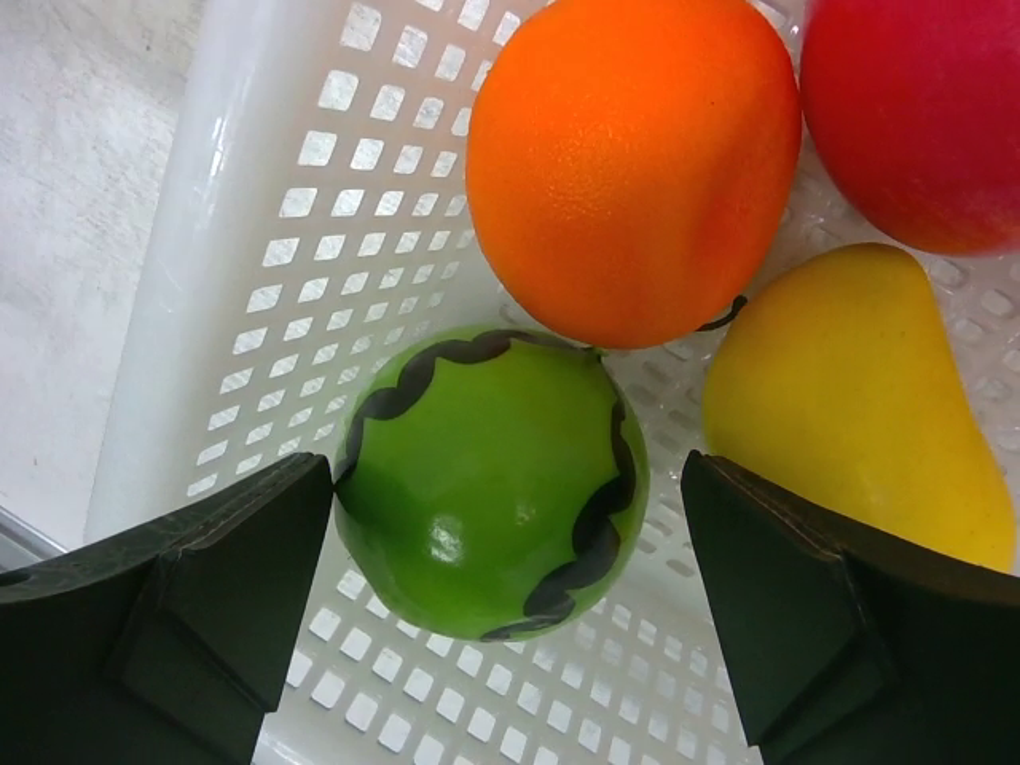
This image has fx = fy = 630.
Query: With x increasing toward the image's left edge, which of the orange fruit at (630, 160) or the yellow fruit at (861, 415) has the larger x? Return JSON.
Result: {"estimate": "the orange fruit"}
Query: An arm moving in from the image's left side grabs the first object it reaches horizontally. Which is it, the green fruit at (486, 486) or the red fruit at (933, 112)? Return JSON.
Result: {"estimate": "the green fruit"}
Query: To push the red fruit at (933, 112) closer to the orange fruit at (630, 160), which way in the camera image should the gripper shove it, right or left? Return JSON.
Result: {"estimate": "left"}
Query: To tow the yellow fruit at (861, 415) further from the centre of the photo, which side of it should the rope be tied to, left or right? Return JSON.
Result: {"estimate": "right"}
